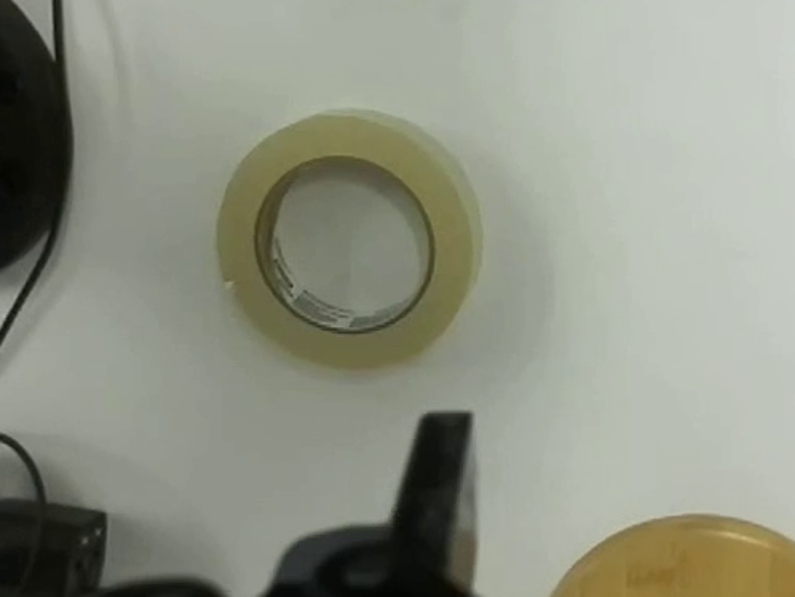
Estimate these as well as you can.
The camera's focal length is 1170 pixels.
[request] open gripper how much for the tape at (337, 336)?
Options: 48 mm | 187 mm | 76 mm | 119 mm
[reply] 119 mm
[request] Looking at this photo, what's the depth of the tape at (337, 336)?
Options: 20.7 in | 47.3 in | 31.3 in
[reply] 20.7 in
